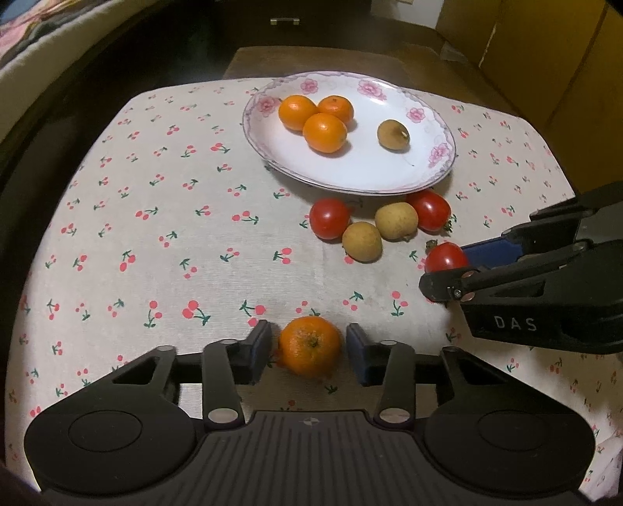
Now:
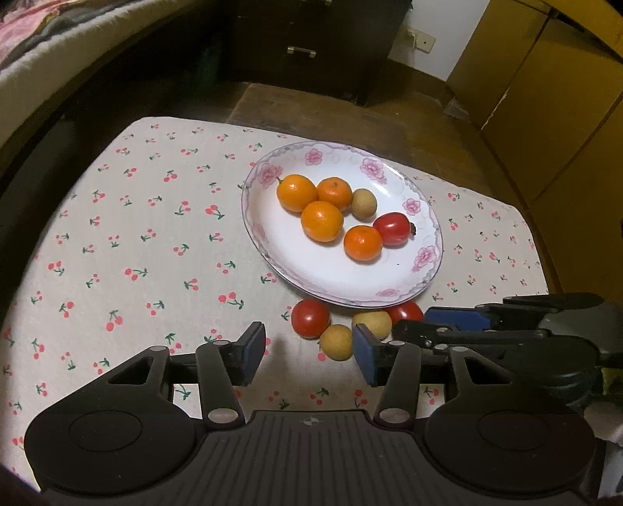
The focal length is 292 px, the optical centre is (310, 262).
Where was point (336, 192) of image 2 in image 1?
[336, 106]
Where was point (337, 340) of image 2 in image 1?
[360, 237]
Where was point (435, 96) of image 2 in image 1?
[428, 45]
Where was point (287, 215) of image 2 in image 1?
[291, 135]
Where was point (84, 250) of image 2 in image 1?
[95, 207]
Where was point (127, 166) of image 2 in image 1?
[130, 132]
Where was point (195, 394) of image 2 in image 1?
[214, 317]
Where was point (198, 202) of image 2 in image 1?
[203, 144]
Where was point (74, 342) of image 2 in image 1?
[89, 291]
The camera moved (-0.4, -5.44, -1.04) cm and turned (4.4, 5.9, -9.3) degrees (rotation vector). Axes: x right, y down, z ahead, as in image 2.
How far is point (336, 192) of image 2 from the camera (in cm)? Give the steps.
In image 1: (336, 106)
Lens distortion: too large to triangulate
Depth by eye: about 25.6 cm
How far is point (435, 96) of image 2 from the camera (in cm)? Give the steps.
In image 1: (428, 45)
Lens distortion: too large to triangulate
Depth by eye: about 121.6 cm
